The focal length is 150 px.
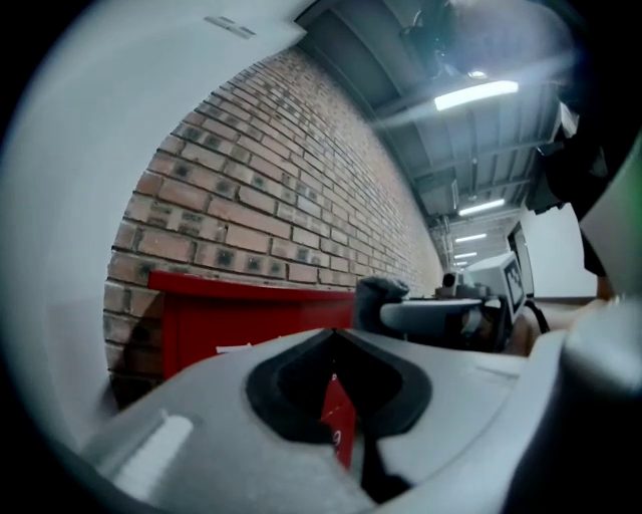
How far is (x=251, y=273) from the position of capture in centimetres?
35.7

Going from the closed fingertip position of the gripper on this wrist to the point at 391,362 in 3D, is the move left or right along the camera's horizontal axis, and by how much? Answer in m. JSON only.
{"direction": "right", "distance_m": 0.021}

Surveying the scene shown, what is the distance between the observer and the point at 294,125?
21.27 inches

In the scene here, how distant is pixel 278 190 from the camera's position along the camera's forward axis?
0.45 m

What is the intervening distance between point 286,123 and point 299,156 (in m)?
0.17

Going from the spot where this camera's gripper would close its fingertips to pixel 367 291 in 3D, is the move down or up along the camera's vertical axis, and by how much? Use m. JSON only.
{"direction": "up", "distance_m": 0.020}

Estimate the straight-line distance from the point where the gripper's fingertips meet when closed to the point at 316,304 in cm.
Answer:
13.1

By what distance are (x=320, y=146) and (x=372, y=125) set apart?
61.11 inches

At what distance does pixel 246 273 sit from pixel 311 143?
636mm

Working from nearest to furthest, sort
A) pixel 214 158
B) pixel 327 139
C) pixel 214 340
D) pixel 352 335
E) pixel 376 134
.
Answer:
pixel 352 335 < pixel 214 340 < pixel 214 158 < pixel 327 139 < pixel 376 134

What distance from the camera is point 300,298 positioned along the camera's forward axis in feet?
0.68

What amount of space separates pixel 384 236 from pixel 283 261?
823 mm

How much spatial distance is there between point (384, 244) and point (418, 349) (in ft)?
3.35

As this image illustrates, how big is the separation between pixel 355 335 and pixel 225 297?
0.13 meters

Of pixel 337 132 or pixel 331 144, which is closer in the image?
pixel 331 144

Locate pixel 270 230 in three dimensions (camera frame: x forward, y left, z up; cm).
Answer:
(41.4, 15.8, 6.8)

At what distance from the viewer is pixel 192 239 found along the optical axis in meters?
0.27

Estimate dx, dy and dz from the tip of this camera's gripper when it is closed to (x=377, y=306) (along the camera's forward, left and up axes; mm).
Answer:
(15, -38, 7)

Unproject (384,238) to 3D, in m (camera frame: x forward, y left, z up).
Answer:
(1.026, -0.417, 0.112)

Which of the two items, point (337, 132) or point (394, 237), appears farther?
point (394, 237)

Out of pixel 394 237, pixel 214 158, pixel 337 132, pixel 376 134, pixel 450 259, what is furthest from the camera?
pixel 450 259

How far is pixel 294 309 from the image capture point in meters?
0.20

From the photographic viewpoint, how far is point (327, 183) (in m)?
0.64

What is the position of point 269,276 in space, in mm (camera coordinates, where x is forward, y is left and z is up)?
(391, 152, -61)

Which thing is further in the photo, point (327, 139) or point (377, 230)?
point (377, 230)

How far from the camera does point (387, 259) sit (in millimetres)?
1010

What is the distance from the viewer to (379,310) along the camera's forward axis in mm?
124
